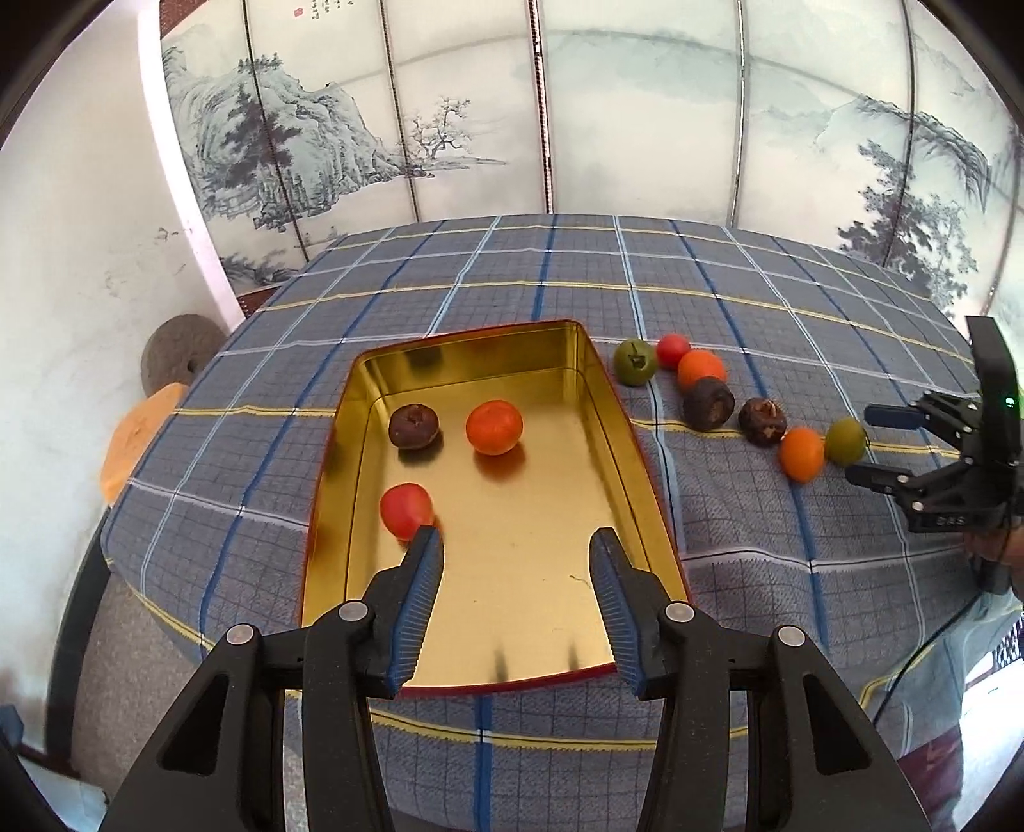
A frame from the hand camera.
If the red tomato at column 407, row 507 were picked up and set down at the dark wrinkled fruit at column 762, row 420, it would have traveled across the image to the right.
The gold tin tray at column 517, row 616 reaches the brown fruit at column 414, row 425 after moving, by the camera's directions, 7.0 cm to the left, 10.2 cm up and 7.2 cm forward.
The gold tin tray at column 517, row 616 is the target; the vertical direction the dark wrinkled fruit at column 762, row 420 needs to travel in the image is down.
